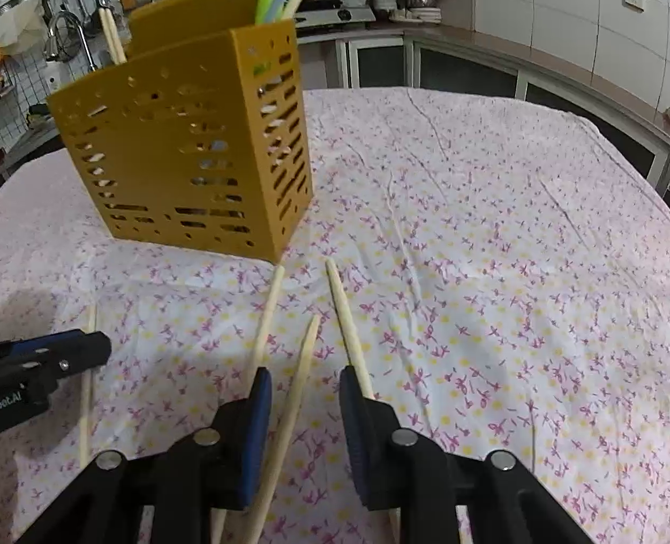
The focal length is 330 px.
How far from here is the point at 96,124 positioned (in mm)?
142

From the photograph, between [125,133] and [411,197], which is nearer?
[125,133]

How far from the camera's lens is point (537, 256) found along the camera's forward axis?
0.599 ft

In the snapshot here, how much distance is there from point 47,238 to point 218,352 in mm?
242

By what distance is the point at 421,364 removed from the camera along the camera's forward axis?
143 mm

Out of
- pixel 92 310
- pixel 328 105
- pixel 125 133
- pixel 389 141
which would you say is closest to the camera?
pixel 125 133

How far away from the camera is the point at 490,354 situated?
14.2 centimetres

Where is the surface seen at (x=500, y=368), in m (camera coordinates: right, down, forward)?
(0.079, 0.044, 0.137)

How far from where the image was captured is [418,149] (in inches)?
10.84

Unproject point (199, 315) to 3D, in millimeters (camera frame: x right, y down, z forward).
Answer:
(-72, 23, 165)

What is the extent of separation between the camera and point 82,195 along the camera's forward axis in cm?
26.8

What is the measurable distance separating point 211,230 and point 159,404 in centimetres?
10.4

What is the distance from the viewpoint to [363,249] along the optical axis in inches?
7.59

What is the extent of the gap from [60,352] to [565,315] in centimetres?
26.5

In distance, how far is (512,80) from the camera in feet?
2.69

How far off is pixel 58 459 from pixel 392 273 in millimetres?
212

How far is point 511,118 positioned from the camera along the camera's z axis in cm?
34.3

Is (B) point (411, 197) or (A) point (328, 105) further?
(A) point (328, 105)

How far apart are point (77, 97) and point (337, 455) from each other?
23.3 cm

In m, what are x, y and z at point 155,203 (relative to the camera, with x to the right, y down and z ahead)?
(-0.110, -0.044, 0.180)

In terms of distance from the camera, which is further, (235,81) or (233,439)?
(235,81)

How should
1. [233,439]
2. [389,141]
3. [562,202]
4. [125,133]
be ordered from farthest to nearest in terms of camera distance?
[389,141]
[562,202]
[125,133]
[233,439]

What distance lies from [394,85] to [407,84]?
56 millimetres
